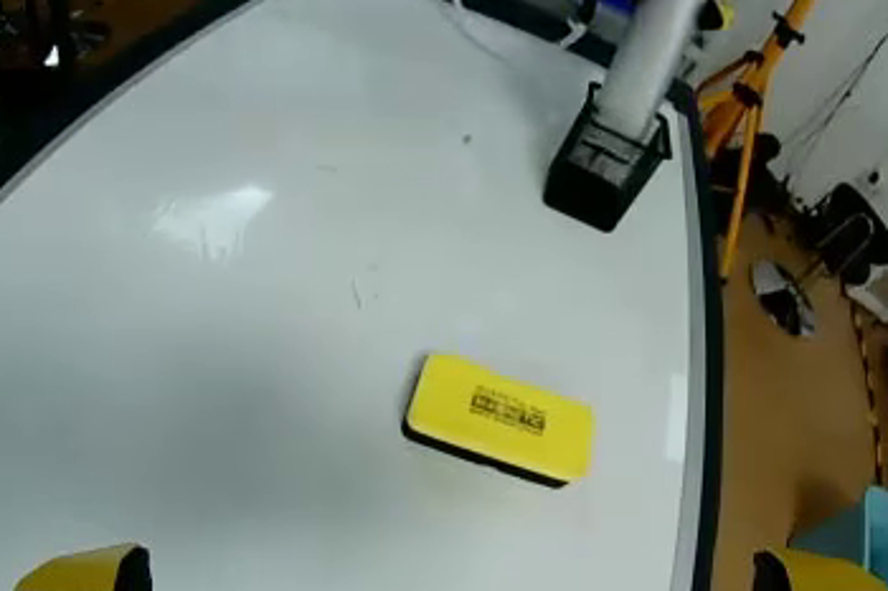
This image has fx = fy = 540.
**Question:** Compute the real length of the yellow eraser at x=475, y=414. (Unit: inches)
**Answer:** 4.3

